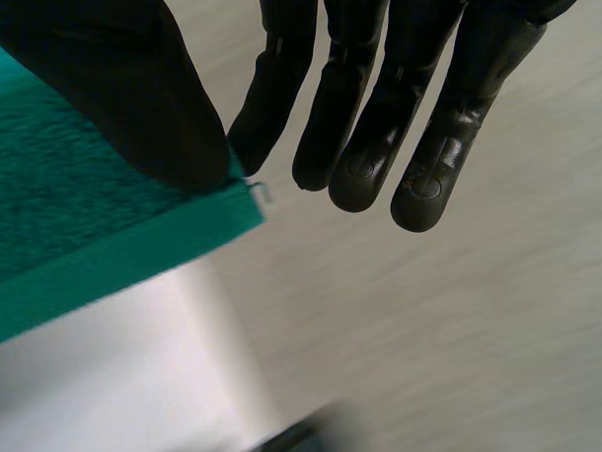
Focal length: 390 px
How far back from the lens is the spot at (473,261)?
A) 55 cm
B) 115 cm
A) 55 cm
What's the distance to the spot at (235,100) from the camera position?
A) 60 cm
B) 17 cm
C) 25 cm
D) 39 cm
A) 60 cm
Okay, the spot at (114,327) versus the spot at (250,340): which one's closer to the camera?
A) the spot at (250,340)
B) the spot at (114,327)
B) the spot at (114,327)
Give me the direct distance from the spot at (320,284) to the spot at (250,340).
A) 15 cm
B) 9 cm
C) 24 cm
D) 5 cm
A) 15 cm
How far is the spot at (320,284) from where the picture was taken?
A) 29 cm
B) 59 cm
B) 59 cm
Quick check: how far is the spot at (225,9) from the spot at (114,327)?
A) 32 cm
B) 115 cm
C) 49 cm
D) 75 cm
C) 49 cm
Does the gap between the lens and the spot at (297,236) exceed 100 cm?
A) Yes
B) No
B) No
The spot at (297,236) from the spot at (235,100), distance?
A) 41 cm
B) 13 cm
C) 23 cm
C) 23 cm
